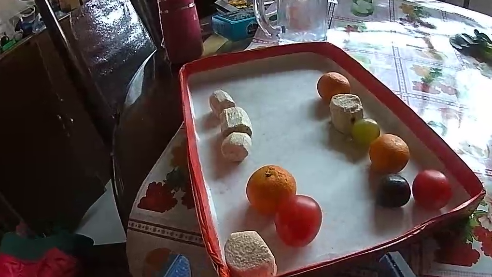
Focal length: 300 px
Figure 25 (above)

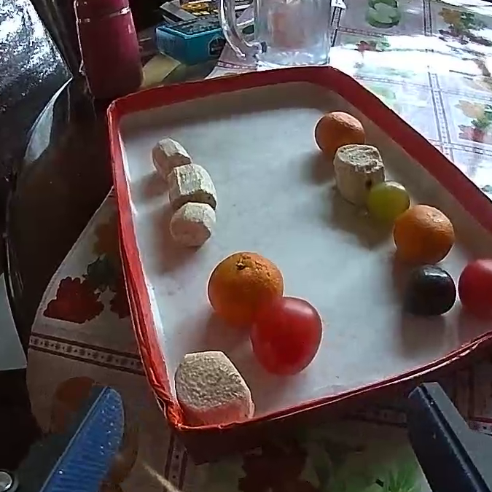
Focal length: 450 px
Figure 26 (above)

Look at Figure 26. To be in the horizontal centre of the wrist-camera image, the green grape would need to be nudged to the left.
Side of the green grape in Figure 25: right.
